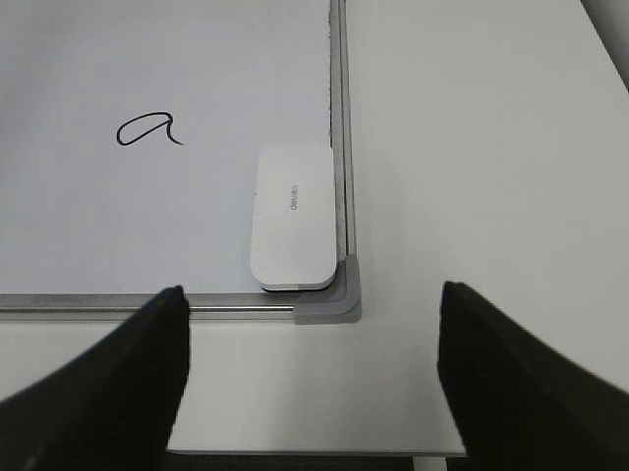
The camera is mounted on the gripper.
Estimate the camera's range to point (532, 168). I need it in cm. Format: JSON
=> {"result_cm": 40.8}
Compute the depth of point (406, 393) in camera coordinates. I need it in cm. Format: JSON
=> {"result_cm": 30.9}
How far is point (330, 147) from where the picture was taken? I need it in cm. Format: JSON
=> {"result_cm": 39.3}
